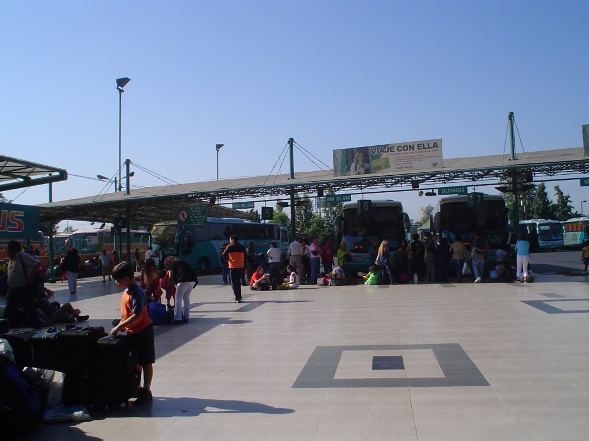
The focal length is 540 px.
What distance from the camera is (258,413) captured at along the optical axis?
5616 mm

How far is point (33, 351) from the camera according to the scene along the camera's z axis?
237 inches

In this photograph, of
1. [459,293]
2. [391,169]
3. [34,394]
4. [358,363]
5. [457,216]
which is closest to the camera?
[34,394]

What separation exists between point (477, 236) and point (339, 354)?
1115cm

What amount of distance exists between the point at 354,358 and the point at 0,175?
9.65 m

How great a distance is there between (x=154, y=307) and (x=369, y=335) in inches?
184

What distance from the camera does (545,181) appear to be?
2328 cm

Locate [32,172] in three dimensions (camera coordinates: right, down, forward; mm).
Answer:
(-6311, -1157, 12999)

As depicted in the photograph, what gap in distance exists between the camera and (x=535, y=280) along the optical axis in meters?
18.2

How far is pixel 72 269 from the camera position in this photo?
62.0ft

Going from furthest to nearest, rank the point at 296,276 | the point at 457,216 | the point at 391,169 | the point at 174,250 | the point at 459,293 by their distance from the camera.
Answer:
the point at 174,250, the point at 391,169, the point at 457,216, the point at 296,276, the point at 459,293

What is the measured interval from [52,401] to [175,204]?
25794 mm

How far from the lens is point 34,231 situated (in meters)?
13.3

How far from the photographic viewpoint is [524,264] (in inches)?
676

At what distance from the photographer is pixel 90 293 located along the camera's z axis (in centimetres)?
1997

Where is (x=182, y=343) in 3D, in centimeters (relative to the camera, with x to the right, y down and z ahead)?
(-197, 217, 947)

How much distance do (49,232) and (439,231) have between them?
2025 centimetres

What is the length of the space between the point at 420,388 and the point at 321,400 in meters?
1.21

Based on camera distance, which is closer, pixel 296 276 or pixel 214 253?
pixel 296 276

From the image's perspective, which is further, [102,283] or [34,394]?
[102,283]

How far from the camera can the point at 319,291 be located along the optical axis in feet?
57.3

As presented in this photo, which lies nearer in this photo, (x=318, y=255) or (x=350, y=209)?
(x=318, y=255)

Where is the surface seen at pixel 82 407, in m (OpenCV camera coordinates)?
(-2.26, 1.99, 5.73)
